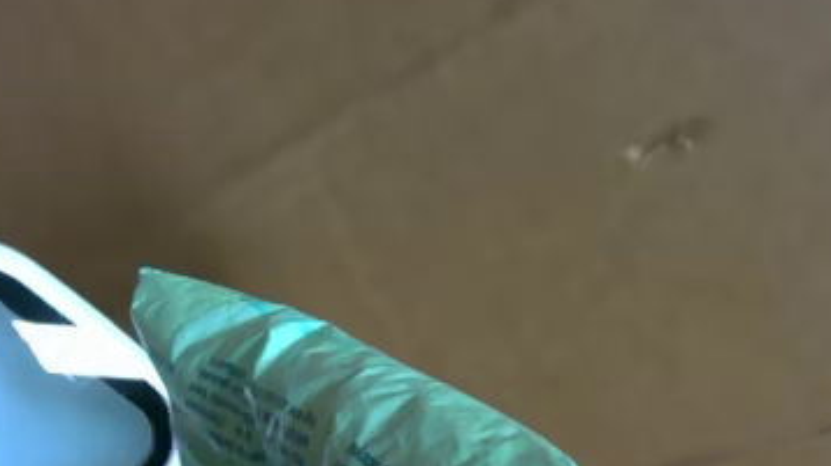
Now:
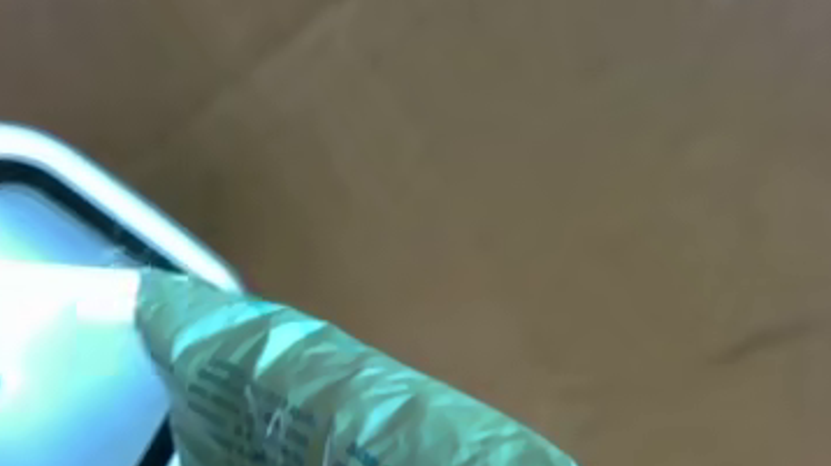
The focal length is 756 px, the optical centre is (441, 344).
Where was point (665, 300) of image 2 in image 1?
[590, 424]
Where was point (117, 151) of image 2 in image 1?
[79, 250]
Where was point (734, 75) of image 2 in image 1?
[654, 233]
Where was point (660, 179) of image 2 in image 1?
[588, 317]
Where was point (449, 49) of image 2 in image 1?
[401, 189]
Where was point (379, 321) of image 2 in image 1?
hidden
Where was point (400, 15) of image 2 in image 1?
[359, 155]
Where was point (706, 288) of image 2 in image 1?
[628, 416]
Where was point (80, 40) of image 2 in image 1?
[54, 148]
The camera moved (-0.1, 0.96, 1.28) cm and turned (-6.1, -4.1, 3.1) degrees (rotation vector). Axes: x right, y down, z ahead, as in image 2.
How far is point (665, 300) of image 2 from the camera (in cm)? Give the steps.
Same point in image 1: (590, 424)
Lens distortion: small
With the camera's turn undone = (590, 424) rotated by (6.1, 4.1, -3.1) degrees = (648, 334)
Disparity in y = 334 − 300 = 34 px
Pixels from centre = 334 − 344 = -10 px
Depth = (focal length × move down − pixels from centre × move ahead) / disparity = (756 × 0.96 − (-10) × 1.28) / 34 = (725.76 − (-12.8)) / 34 = 738.56 / 34 = 21.7 cm
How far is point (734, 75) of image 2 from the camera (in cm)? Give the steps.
Same point in image 1: (654, 233)
Lens distortion: small
With the camera's turn undone = (654, 233) rotated by (6.1, 4.1, -3.1) degrees = (710, 132)
Disparity in y = 132 − 75 = 57 px
Pixels from centre = 132 − 344 = -212 px
Depth = (focal length × move down − pixels from centre × move ahead) / disparity = (756 × 0.96 − (-212) × 1.28) / 57 = (725.76 − (-271.36)) / 57 = 997.12 / 57 = 17.5 cm
